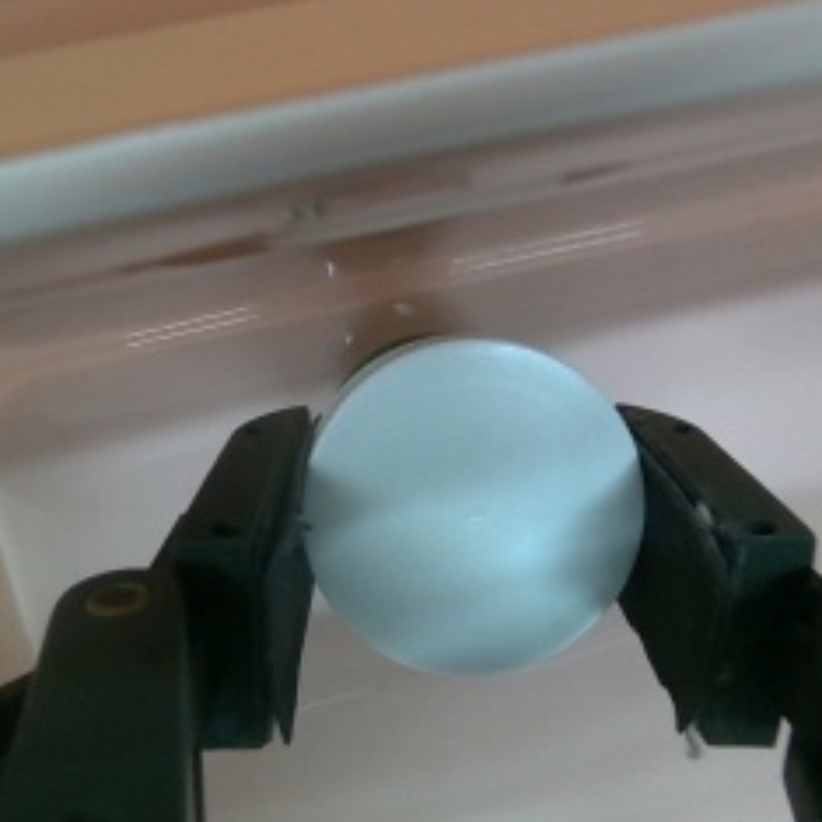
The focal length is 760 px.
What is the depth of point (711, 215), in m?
0.154
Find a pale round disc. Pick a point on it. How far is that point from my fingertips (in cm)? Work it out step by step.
Where the fingertips would meet: pixel (453, 470), depth: about 11.4 cm
Pale round disc: pixel (470, 508), depth: about 8.6 cm
Forward = object depth - fingertip depth = 8.6 - 11.4 = -2.8 cm
Right of the fingertips: about 0.0 cm
Down from the fingertips: about 0.3 cm
Straight-line distance = sqrt(forward^2 + right^2 + down^2) = sqrt((-2.8)^2 + 0.0^2 + 0.3^2) = 2.8 cm
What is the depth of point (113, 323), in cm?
14.7
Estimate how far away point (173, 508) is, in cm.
15.5
